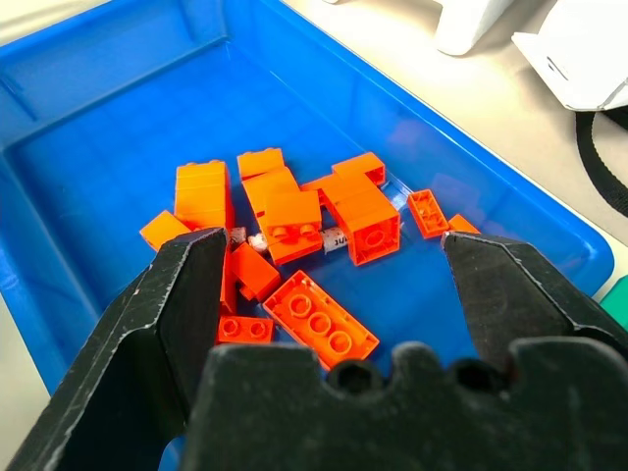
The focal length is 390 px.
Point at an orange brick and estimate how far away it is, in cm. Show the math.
Location: (164, 228)
Edge pixels: (149, 243), (178, 219)
Size in the image = sqrt((178 - 149)**2 + (243 - 219)**2) = 38 px
True size ~ 1.8 cm
Distance from the camera = focal length * true size / size in the image = 390 * 1.8 / 38 = 18.5 cm
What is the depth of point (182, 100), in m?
0.300
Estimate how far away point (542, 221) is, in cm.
18.1
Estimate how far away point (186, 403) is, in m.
0.064
